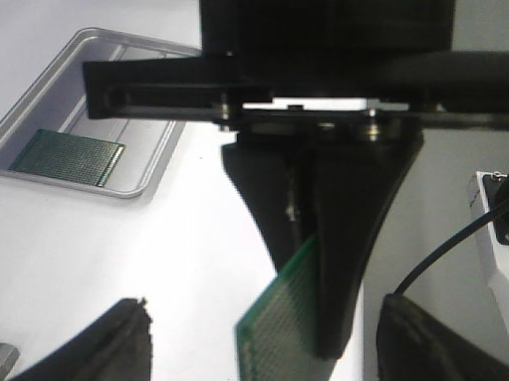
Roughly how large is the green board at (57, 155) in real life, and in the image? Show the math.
True size: about 7.9 cm
Edges: (24, 149), (114, 166)
Size in pixels = sqrt((114 - 24)^2 + (166 - 149)^2) = 92 px
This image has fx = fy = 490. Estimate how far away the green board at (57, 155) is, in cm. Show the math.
Distance = focal length * true size / size in pixels = 490 * 7.9 / 92 = 42.1 cm
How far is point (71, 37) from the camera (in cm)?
55.5
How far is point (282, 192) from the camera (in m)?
0.134
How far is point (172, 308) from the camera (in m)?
0.340
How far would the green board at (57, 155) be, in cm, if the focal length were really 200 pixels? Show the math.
Distance = focal length * true size / size in pixels = 200 * 7.9 / 92 = 17.2 cm
